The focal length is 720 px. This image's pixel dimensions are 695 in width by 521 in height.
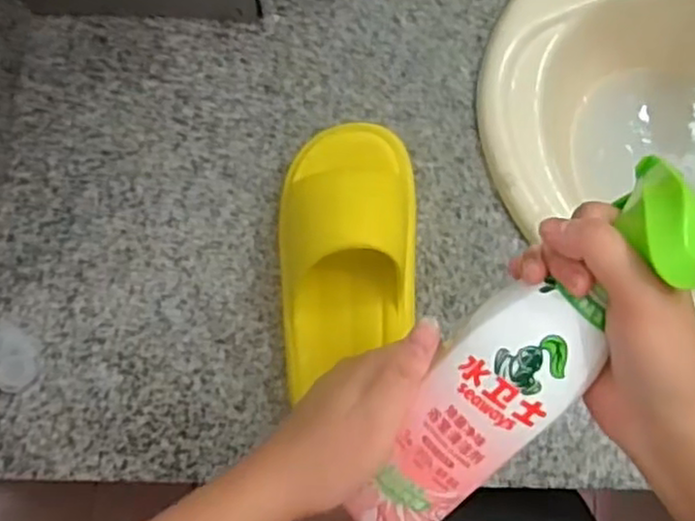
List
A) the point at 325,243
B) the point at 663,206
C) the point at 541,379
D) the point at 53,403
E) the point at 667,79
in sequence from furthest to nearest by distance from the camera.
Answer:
the point at 667,79, the point at 53,403, the point at 325,243, the point at 541,379, the point at 663,206

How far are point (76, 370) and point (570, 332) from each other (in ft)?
1.445

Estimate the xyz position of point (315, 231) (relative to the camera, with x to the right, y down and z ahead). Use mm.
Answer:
(-23, -23, 556)

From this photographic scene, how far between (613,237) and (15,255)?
0.522 metres

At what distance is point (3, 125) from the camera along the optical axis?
2.152ft

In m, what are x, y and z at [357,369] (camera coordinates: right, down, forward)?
(0.006, 0.055, 0.370)

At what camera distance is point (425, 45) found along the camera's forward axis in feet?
2.156

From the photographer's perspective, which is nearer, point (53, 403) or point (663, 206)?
point (663, 206)

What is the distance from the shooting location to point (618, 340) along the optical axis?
0.305 meters

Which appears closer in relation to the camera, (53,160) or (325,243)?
(325,243)

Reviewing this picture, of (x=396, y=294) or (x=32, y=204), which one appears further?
(x=32, y=204)

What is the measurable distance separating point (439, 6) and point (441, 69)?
0.065 m

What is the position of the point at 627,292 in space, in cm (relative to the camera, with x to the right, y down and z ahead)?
(11.9, 1.3, 29.6)

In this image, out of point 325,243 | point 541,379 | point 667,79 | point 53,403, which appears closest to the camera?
point 541,379

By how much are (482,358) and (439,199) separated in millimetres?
312

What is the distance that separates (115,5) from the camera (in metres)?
0.712

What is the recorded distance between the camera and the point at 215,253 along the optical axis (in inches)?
24.80

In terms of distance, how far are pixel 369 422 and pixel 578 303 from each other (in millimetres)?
112

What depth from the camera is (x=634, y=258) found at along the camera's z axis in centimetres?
29.3

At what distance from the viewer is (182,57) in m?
0.675

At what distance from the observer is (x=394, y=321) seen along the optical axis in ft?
1.878

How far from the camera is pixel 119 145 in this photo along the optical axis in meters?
0.657
